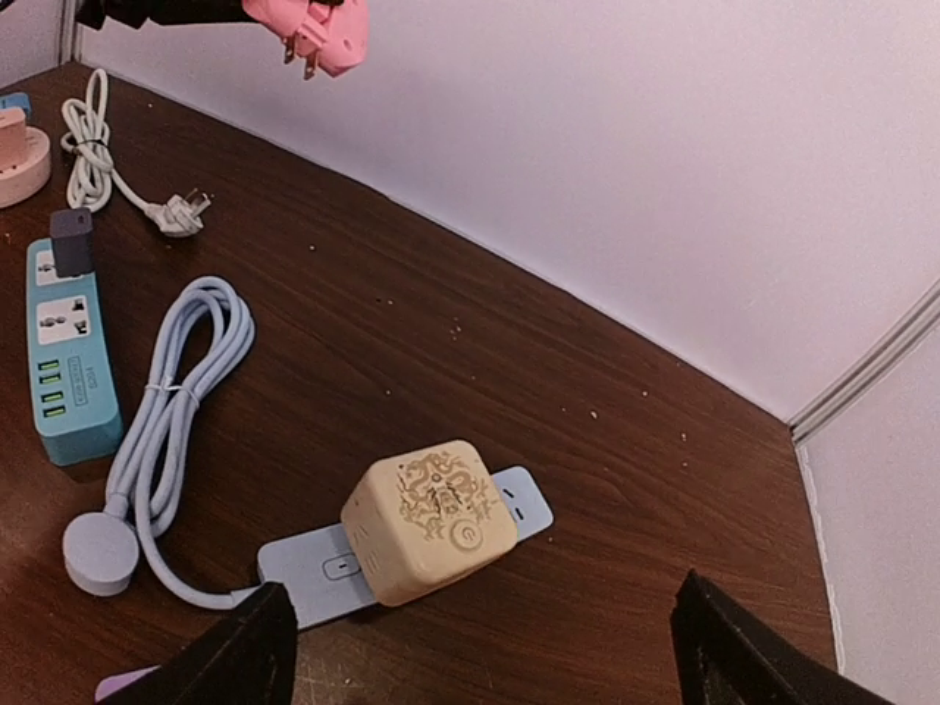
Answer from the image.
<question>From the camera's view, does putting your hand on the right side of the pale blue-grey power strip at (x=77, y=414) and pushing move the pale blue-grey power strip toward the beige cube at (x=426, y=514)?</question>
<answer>no</answer>
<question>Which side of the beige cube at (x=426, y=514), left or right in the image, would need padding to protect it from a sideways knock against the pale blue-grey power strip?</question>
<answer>left</answer>
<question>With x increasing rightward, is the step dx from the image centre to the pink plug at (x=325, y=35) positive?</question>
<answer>no</answer>
